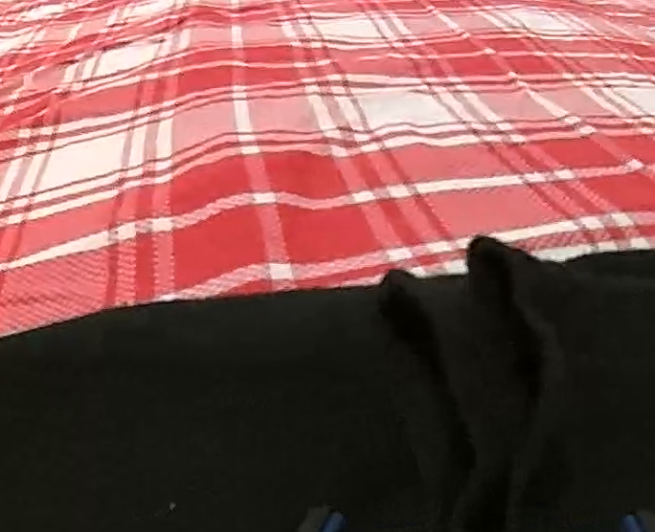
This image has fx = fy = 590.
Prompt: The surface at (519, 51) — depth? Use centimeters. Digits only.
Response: 38.1

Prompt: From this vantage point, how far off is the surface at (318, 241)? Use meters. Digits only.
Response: 0.201

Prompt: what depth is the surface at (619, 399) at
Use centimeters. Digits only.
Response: 12.7

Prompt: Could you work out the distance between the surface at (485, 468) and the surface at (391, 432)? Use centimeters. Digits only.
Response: 2.2

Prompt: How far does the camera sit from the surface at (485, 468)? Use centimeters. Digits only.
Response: 11.3

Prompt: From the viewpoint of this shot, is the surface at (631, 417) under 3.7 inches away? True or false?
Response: false

